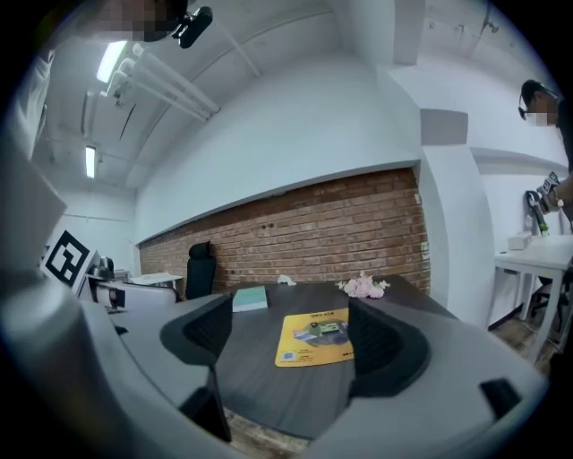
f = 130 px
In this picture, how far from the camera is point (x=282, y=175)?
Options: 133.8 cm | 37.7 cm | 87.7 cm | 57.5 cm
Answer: 87.7 cm
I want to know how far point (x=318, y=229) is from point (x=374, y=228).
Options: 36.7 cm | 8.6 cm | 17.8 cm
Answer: 36.7 cm
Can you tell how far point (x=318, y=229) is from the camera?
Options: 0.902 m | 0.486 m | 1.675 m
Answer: 0.902 m
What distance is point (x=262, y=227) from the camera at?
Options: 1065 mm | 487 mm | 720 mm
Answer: 1065 mm
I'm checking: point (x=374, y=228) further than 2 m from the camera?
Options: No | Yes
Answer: No
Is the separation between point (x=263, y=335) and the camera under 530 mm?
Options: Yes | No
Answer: Yes
